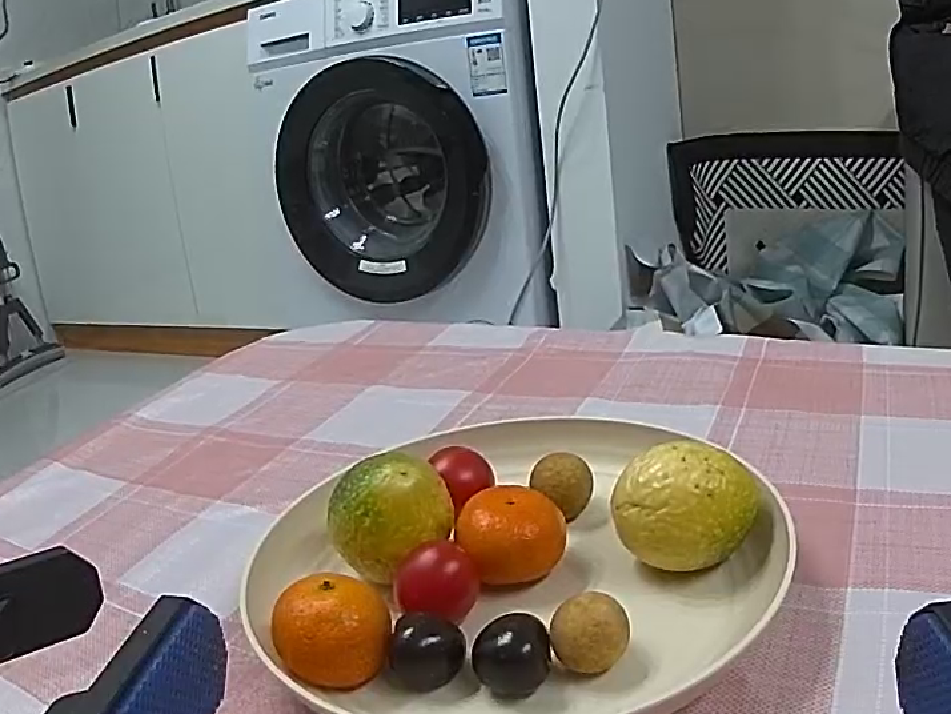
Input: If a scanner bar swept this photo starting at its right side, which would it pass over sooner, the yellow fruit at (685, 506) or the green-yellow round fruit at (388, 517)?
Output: the yellow fruit
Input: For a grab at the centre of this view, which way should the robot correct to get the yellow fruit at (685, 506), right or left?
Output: right
